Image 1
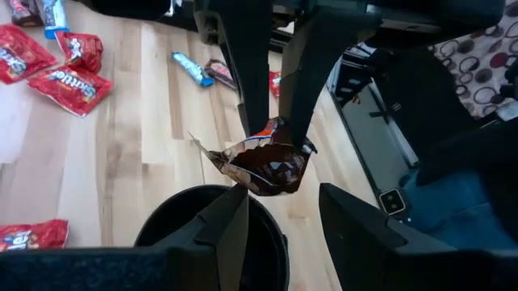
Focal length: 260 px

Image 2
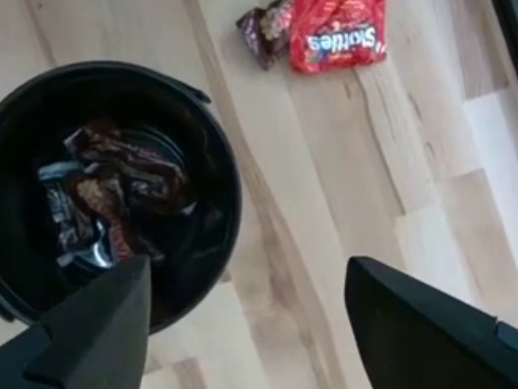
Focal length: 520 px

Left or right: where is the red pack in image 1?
left
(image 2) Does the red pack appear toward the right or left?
right
